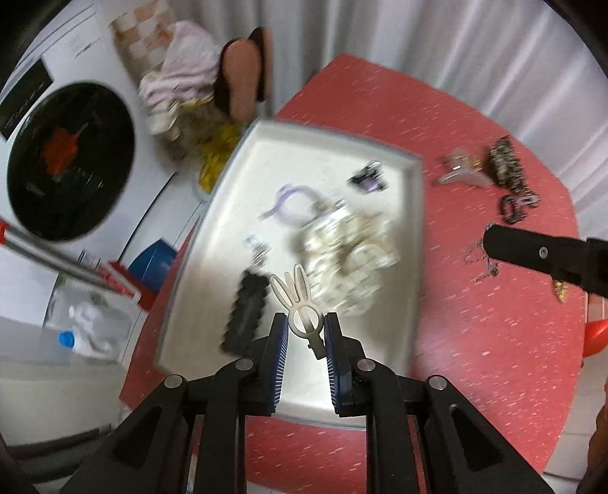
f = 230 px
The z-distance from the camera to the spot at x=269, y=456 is 16.6 cm.
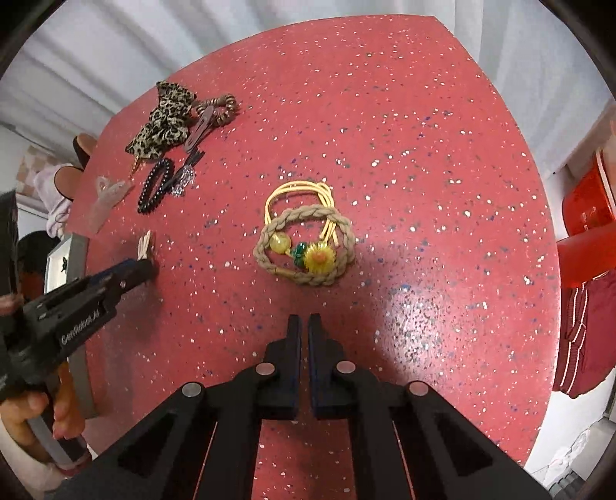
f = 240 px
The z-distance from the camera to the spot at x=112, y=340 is 20.1 cm.
